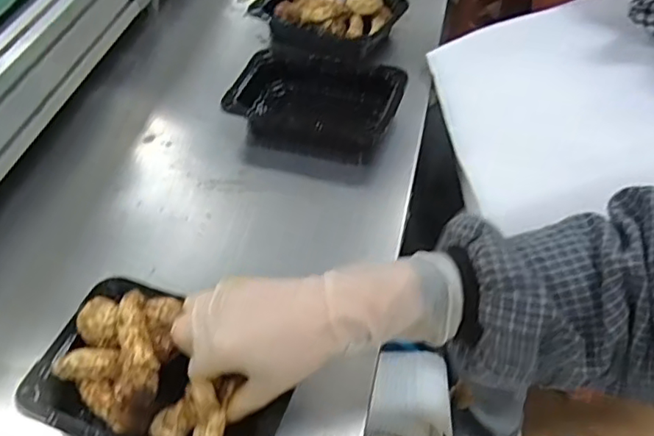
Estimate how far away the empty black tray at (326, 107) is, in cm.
66.5
